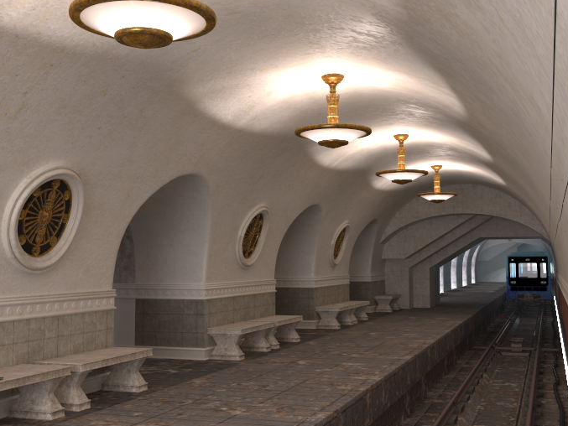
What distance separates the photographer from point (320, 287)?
1828cm

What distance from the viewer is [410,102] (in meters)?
11.0

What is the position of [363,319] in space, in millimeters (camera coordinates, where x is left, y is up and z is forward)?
(-2183, -2901, 20398)

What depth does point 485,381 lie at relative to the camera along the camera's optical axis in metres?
16.5

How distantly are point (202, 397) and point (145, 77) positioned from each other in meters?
3.72

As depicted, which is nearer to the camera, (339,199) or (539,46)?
(539,46)

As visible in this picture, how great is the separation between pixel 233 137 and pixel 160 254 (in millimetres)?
2744

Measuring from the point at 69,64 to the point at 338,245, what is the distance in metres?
13.1

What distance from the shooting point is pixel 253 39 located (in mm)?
8057

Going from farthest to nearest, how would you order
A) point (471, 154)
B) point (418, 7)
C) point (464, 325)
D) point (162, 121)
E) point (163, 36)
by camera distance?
point (464, 325) → point (471, 154) → point (162, 121) → point (418, 7) → point (163, 36)

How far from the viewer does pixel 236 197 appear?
12488mm

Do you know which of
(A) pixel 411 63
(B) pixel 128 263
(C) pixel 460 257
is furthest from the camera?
(C) pixel 460 257

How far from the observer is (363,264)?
23.6 m

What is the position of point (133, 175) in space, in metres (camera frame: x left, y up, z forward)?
(1.89, 0.47, 9.41)

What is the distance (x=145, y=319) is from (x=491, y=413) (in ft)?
20.9

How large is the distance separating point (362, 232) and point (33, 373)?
16687 mm

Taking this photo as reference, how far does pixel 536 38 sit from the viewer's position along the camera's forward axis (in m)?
2.76

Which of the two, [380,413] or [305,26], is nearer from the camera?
[305,26]

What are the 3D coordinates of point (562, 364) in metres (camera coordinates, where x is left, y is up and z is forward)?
(-7.05, -3.83, 18.81)

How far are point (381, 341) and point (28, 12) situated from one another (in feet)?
34.2

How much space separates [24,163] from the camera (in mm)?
7539

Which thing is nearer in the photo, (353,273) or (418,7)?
(418,7)

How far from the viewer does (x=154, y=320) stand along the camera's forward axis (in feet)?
40.9
